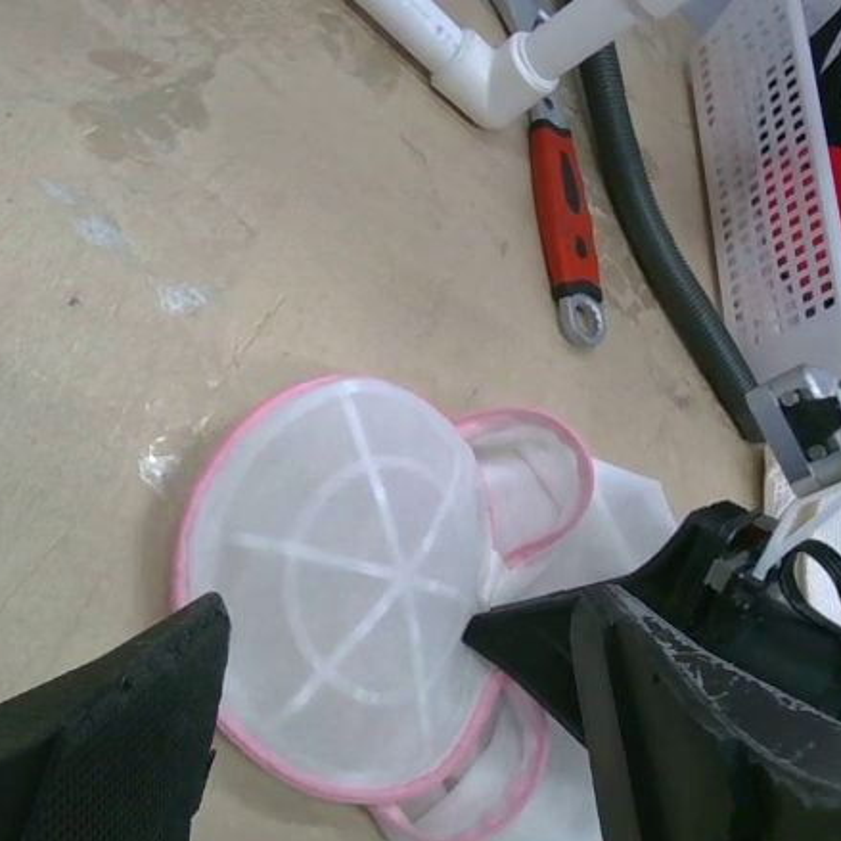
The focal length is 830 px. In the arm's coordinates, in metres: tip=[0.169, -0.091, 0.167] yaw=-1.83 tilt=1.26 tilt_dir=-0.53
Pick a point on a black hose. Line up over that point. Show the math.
Black hose: pixel (684, 301)
Spot straight below the gripper: (111, 668)
Error right in the picture: about 0.315 m
Error up in the picture: about 0.245 m
Picture right, in the arm's axes = (cos(yaw), sin(yaw)) = (cos(-1.83), sin(-1.83)) = (-0.256, -0.967)
Picture up, in the arm's axes = (-sin(yaw), cos(yaw)) = (0.967, -0.256)
Move = error right * picture right + error up * picture up = 0.315 * (-0.256, -0.967) + 0.245 * (0.967, -0.256) = (0.156, -0.367) m
New position = tip + move = (0.169, -0.091) + (0.156, -0.367) = (0.325, -0.458) m
Length of the move = sqrt(0.156^2 + (-0.367)^2) = 0.399 m
Lined up already (within 0.02 m)? 0.399 >= 0.02, so no
